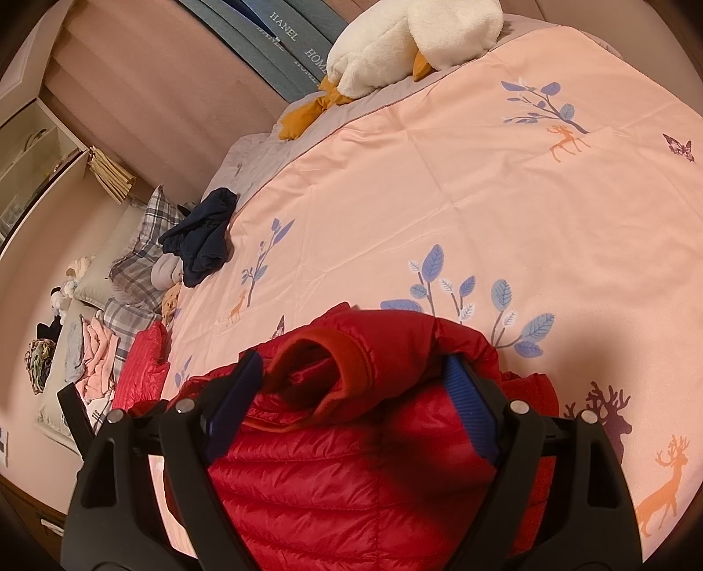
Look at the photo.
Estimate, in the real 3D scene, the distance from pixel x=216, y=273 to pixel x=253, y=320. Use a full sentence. The actual distance between pixel x=216, y=273 and pixel x=253, y=320 is close to 14.3 in.
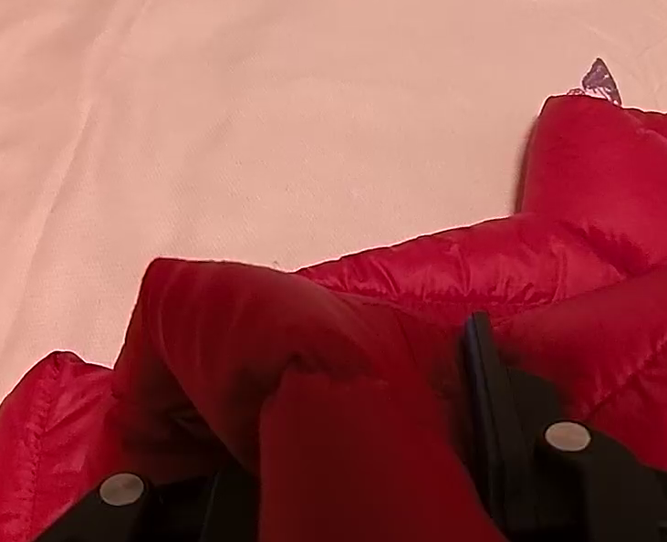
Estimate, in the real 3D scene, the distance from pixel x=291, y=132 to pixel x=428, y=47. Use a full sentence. The actual distance between pixel x=291, y=132 and pixel x=428, y=47 is close to 3.0 in.
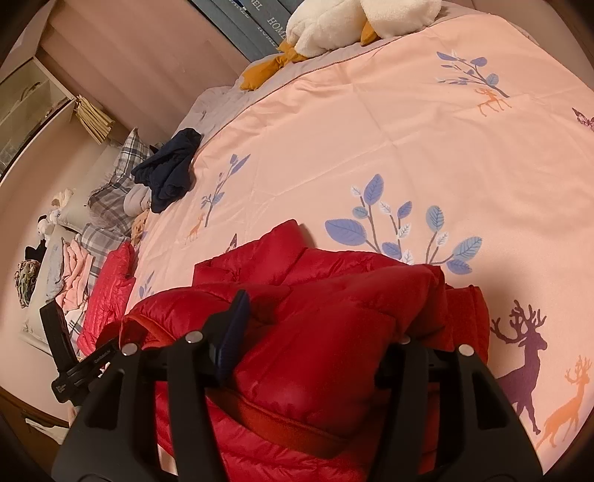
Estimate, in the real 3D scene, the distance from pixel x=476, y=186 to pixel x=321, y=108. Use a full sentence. The actual distance between pixel x=476, y=186 and pixel x=321, y=108 is close to 14.3 in.
